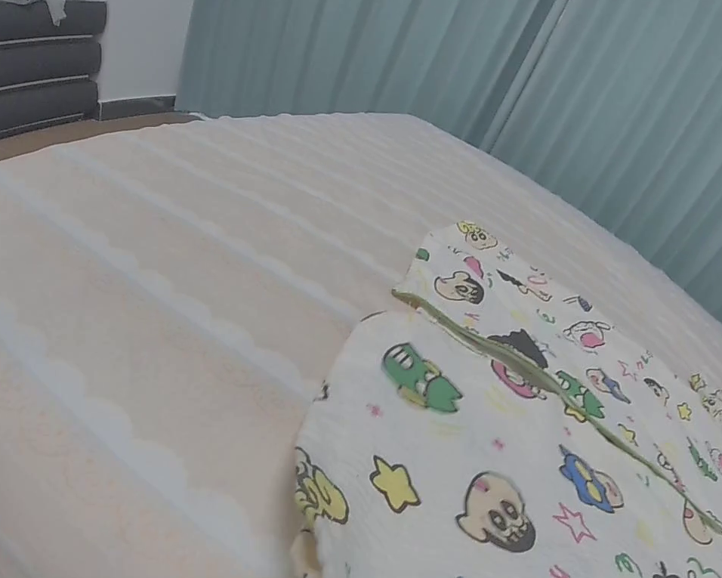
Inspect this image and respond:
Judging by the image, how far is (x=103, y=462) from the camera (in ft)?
0.38

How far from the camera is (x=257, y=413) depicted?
0.519 feet

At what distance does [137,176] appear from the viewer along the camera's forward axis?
1.029ft

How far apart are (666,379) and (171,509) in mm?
470

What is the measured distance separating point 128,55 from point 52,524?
220.1cm

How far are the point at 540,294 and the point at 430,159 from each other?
0.51 m

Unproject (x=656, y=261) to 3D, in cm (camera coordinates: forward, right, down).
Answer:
(147.8, 124.8, -18.0)

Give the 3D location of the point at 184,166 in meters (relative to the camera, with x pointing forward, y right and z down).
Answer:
(0.362, -0.166, -0.124)

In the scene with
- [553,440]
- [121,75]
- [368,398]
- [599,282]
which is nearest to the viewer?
[368,398]

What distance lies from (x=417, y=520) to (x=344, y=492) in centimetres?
2.9

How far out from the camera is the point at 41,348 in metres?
0.14

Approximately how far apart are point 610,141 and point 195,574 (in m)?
1.80

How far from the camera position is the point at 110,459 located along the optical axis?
117mm

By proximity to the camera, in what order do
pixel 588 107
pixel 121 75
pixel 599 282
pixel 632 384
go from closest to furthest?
pixel 632 384, pixel 599 282, pixel 588 107, pixel 121 75

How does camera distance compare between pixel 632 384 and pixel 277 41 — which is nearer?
pixel 632 384

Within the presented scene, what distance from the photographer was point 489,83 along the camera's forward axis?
1518mm

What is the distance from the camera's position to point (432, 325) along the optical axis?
0.804ft

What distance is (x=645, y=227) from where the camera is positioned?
1.46 metres

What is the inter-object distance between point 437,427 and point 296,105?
1.98 meters

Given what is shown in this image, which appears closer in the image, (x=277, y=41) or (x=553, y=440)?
(x=553, y=440)

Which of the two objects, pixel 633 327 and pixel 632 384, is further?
pixel 633 327

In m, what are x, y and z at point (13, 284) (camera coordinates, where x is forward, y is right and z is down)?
(0.164, -0.180, -0.013)

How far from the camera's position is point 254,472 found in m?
0.13
